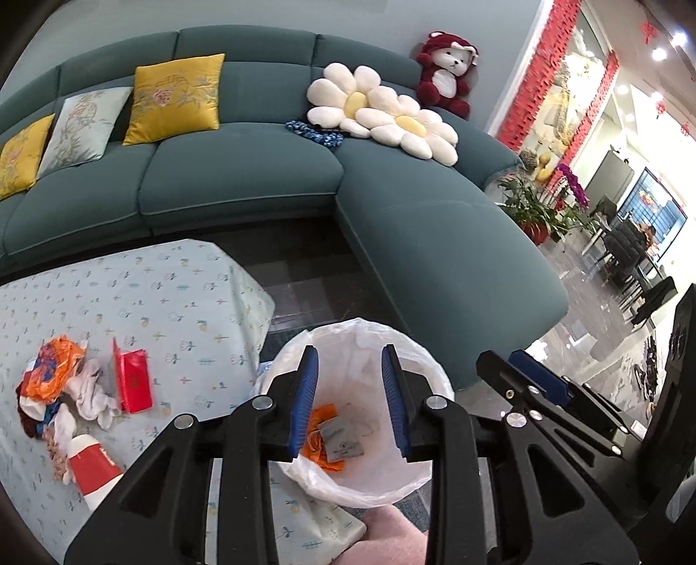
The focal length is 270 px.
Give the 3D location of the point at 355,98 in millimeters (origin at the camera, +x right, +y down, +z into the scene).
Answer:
(31, -919, 1114)

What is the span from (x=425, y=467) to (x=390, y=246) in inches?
20.97

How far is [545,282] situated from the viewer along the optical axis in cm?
74.6

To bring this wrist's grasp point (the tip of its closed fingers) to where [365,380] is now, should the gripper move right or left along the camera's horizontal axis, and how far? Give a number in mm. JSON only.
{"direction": "right", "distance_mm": 29}

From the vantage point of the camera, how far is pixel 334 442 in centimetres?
45.8

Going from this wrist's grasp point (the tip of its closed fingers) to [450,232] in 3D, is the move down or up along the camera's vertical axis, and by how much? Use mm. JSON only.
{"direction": "up", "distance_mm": 178}

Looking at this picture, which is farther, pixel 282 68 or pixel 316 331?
pixel 282 68

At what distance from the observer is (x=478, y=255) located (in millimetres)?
694

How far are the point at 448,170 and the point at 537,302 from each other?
714 millimetres

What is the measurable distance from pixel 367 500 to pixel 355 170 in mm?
911

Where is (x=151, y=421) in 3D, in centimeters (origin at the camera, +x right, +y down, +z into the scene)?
(-24.5, 17.3, 23.2)

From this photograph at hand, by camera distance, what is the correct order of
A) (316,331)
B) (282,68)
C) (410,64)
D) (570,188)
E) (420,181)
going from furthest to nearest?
(570,188) > (410,64) > (282,68) > (420,181) > (316,331)

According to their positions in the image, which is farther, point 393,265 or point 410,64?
point 410,64

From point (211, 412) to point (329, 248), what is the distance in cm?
94.9

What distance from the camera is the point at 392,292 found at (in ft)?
2.186

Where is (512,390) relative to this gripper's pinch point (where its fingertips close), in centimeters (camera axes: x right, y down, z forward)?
(9.0, 2.5, -1.2)

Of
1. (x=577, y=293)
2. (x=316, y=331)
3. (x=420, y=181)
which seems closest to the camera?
(x=316, y=331)

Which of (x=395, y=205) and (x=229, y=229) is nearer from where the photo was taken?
(x=395, y=205)

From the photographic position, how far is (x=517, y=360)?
0.531ft

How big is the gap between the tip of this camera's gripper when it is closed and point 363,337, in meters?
0.256

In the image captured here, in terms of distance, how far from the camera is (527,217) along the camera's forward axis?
1.385 m

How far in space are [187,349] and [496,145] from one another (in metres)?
1.558

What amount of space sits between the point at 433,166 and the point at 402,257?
0.623m

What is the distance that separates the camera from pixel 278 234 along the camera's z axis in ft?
3.710

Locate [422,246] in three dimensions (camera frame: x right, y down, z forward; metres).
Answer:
(0.188, -0.093, 0.663)

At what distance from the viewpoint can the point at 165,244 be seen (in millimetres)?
413

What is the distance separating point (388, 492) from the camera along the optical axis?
0.788 ft
